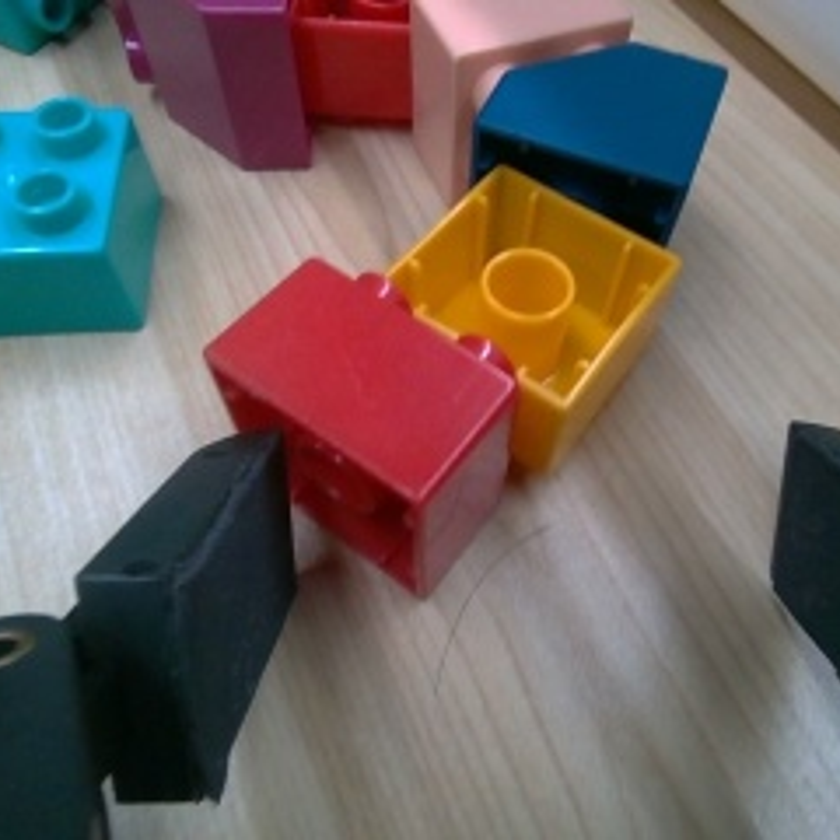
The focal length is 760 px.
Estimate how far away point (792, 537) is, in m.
0.088
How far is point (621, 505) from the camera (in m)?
0.113
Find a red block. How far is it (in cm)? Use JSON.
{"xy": [386, 404], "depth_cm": 7.7}
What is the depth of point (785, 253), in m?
0.141
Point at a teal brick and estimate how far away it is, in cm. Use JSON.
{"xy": [26, 201], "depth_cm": 11.0}
